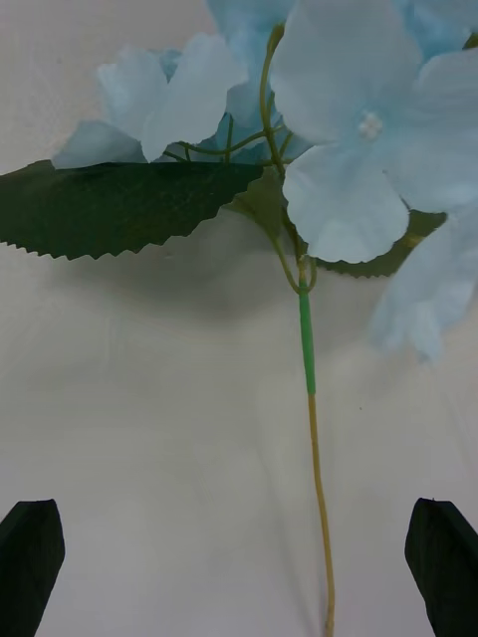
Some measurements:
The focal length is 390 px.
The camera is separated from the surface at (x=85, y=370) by seven inches.
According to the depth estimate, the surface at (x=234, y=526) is eight inches from the camera.
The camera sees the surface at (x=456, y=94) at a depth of four inches.
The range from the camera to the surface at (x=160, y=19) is seven inches.
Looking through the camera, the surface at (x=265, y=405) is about eight inches away.
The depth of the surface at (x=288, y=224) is seven inches.
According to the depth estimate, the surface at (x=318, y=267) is eight inches from the camera.
